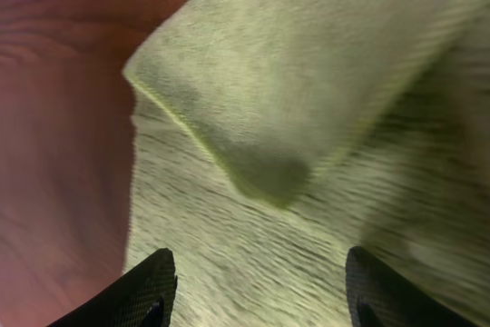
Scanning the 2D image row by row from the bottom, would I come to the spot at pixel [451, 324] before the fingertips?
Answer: yes
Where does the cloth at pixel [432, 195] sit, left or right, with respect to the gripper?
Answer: right
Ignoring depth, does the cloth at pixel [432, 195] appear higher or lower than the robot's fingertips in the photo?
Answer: higher
